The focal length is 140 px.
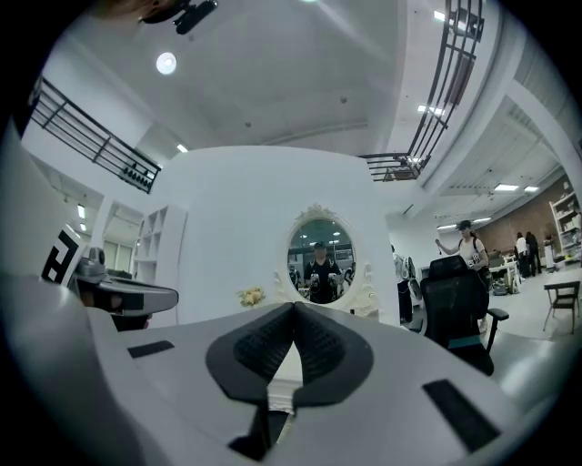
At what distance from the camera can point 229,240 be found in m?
1.00

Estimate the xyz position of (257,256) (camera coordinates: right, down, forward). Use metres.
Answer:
(-0.240, 0.147, 0.903)

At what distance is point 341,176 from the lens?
89.3cm

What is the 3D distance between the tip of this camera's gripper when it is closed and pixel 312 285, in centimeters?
74.8

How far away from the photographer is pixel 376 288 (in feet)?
2.12

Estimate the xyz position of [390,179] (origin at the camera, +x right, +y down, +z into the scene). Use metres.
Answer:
(2.073, -1.168, 2.480)

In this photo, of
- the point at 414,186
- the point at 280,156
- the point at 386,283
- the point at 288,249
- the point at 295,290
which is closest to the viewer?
the point at 386,283

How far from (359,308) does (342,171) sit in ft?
2.87

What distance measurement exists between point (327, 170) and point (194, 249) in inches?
52.60

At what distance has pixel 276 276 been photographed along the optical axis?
2.762ft

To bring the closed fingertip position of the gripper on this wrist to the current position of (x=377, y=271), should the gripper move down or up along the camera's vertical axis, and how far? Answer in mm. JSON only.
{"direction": "down", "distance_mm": 151}

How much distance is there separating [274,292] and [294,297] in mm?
130

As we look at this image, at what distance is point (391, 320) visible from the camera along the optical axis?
534mm

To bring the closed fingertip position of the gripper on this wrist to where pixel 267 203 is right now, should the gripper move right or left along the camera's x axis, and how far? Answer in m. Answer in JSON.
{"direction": "left", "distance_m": 0.181}

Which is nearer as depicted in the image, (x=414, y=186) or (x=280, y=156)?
(x=280, y=156)

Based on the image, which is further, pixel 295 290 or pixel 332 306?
pixel 295 290

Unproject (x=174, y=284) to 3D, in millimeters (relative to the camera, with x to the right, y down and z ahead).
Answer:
(-1272, 533, 1148)

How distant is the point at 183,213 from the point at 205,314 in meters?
1.15

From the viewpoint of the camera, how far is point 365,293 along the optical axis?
64.7 cm

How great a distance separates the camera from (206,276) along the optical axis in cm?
100.2

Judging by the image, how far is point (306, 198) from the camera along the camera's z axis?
91.7 cm

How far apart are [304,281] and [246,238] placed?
0.49 m

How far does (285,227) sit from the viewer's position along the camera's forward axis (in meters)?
0.91

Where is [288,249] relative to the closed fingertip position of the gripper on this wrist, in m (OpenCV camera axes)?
(-0.025, 0.049, 0.795)

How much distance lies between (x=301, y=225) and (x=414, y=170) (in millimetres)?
3339

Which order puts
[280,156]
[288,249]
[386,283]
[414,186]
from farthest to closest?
[414,186] → [280,156] → [288,249] → [386,283]

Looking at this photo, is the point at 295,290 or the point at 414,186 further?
the point at 414,186
